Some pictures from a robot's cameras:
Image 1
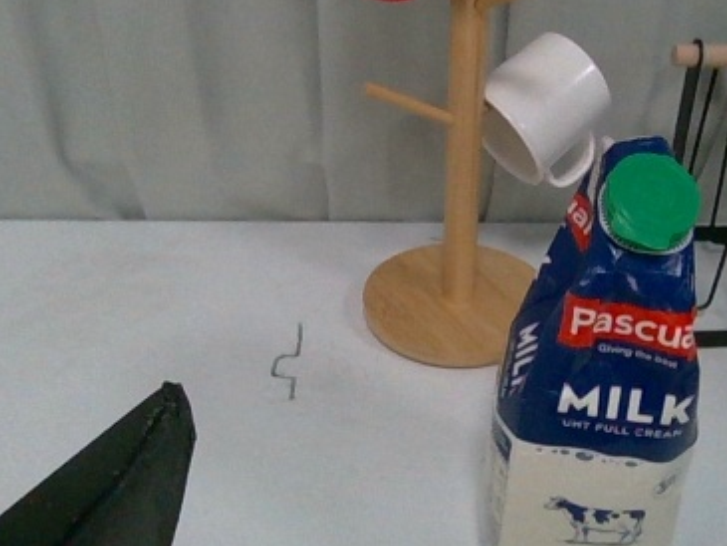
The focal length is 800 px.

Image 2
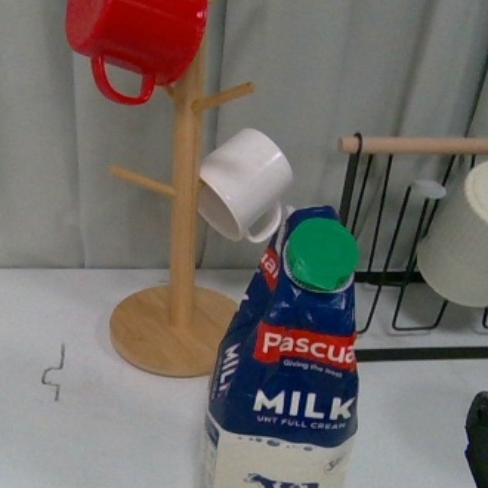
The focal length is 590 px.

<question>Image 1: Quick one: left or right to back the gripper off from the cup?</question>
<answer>left</answer>
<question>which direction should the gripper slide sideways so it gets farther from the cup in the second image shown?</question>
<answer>right</answer>
